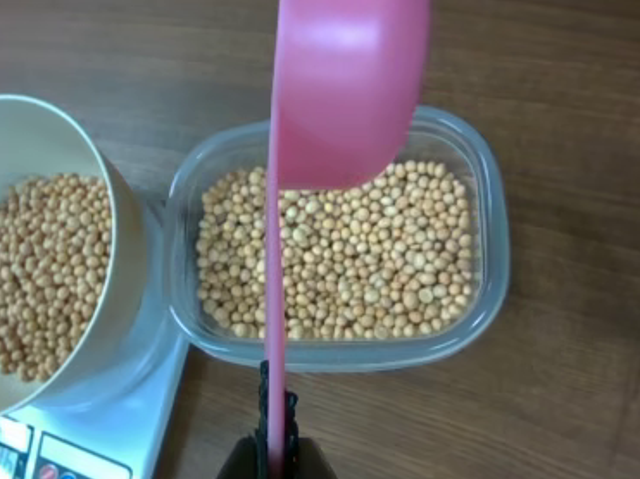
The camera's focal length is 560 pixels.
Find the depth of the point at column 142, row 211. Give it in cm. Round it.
About 31 cm from the camera.

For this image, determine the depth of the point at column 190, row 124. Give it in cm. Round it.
38 cm from the camera.

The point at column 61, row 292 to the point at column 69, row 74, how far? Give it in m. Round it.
approx 0.19 m

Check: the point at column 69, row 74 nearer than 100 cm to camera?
yes

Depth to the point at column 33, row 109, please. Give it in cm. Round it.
It's roughly 28 cm from the lens.

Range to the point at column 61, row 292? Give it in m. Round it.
0.30 m, roughly.

